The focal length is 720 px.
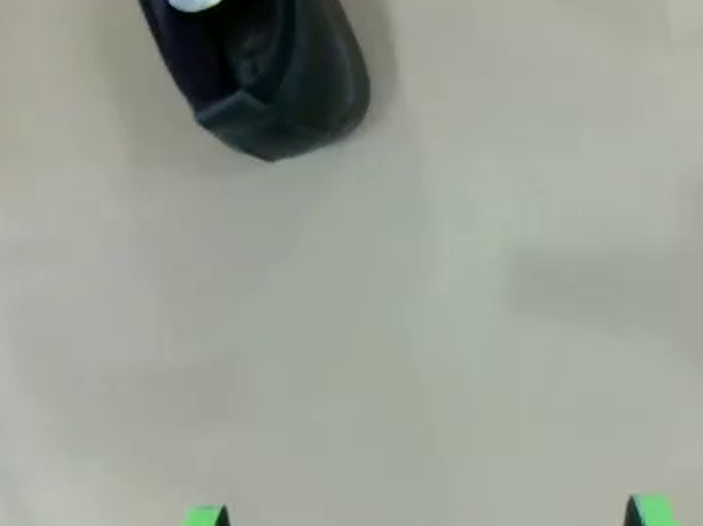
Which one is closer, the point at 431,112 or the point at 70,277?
the point at 431,112

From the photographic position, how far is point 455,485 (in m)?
0.364

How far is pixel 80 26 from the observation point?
0.396 metres

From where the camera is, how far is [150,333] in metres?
0.413

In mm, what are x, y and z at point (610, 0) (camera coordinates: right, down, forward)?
(114, -120, 299)

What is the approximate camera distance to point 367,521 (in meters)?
0.386

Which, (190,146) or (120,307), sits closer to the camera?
(190,146)

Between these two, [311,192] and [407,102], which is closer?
[407,102]

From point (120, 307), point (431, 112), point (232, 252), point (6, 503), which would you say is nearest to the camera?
point (431, 112)

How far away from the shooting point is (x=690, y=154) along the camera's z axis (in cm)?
29.8

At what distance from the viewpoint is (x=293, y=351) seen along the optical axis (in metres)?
0.382

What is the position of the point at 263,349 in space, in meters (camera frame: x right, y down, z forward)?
(-0.047, 0.046, 0.388)

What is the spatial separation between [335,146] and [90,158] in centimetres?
15.5

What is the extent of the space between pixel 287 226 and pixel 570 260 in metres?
0.142

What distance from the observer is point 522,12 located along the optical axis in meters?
0.314

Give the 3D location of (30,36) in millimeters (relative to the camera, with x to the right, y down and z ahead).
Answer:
(-201, -142, 411)

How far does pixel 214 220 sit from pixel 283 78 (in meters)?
0.135

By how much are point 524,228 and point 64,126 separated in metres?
0.274

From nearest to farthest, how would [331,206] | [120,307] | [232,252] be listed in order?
[331,206] < [232,252] < [120,307]

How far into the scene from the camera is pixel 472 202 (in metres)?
0.336

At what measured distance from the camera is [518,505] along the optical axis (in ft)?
1.160

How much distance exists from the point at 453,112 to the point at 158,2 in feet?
0.470

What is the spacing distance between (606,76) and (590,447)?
178 millimetres
